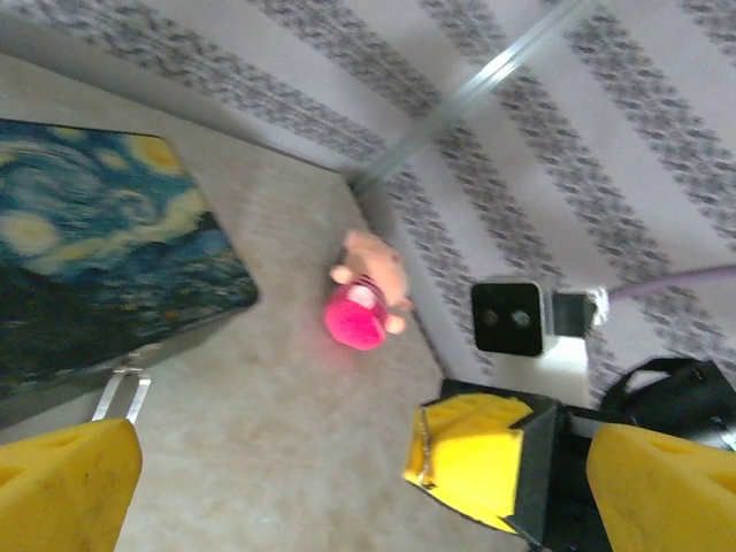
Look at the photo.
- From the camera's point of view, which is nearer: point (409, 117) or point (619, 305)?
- Point (619, 305).
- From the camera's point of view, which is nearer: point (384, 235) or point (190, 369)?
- Point (190, 369).
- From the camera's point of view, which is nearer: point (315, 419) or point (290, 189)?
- Point (315, 419).
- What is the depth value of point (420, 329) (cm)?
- 87.4 centimeters.
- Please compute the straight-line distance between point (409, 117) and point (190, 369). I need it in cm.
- 62.9 centimeters.
